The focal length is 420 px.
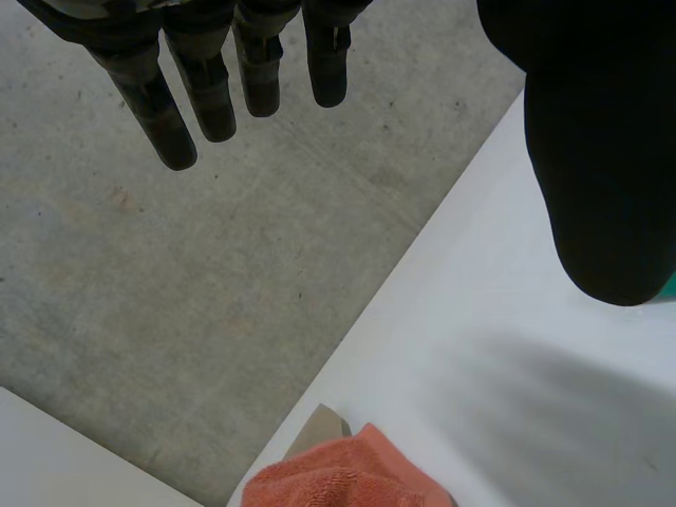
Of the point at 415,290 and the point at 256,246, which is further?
the point at 256,246

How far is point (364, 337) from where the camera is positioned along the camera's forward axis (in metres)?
0.59

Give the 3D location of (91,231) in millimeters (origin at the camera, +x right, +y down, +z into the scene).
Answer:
(-370, -38, 616)

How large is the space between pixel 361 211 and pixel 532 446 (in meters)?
0.49

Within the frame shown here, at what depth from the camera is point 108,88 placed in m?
0.61

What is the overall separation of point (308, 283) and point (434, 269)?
0.23 meters

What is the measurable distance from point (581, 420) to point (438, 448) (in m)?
0.11

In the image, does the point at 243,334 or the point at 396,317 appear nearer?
the point at 396,317

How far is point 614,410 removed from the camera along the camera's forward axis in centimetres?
20.8

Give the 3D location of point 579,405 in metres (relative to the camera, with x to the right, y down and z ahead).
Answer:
(0.132, 0.081, 0.226)

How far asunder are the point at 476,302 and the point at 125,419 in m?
0.56

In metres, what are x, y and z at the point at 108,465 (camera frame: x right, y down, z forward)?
(-0.337, 0.304, 0.599)

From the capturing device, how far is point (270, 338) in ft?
2.19

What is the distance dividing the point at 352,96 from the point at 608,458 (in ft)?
2.00

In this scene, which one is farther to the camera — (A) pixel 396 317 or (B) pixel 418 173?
(B) pixel 418 173

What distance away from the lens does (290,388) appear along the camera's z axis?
26.66 inches

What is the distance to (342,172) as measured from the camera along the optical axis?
679mm

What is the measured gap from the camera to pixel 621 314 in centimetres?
24.0

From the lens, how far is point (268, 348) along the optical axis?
0.67m

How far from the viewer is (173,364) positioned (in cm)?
64.4

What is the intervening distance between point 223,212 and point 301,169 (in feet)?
0.46
